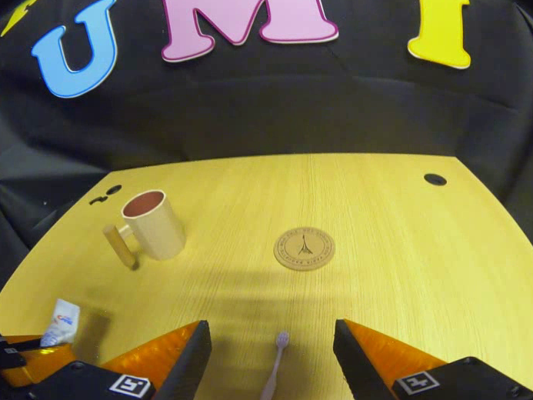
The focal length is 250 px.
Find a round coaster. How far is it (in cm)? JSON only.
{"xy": [306, 245], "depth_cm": 35.1}
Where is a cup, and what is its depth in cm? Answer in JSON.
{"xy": [155, 228], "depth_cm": 33.1}
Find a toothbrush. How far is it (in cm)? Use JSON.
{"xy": [264, 397], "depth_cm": 18.7}
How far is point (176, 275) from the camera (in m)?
0.337
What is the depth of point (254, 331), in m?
0.255
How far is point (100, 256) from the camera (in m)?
0.393
